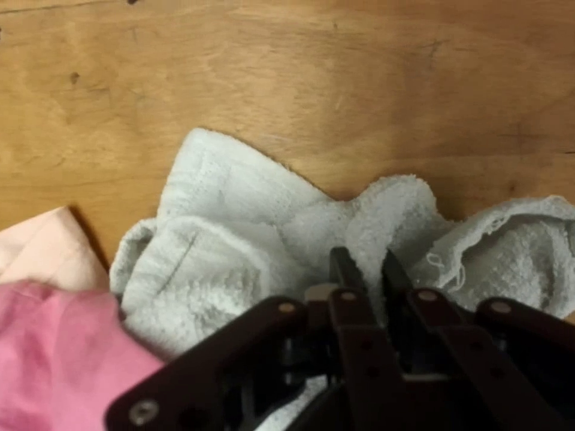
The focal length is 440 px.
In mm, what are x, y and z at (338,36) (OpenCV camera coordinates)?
(21, -76, 187)

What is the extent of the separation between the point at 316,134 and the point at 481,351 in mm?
123

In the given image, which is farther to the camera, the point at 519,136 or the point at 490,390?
the point at 519,136

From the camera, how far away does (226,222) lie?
0.623 ft

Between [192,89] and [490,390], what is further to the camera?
[192,89]

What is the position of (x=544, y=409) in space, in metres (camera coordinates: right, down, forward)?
(0.044, 0.033, 0.076)

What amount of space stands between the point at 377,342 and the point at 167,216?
0.130m

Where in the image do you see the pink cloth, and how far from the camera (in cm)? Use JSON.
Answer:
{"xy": [48, 354], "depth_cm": 18.2}

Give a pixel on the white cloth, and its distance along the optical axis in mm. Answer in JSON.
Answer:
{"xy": [269, 233], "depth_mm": 191}

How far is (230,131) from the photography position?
0.662 ft

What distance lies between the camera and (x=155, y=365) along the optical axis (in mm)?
158

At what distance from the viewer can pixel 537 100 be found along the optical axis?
6.99 inches

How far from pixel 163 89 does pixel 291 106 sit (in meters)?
0.061

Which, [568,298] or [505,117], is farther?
[505,117]

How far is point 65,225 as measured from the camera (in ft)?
0.695

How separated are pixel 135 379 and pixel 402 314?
97mm

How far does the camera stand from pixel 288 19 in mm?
189

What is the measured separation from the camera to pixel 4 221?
0.231 metres

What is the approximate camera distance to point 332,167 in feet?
0.644
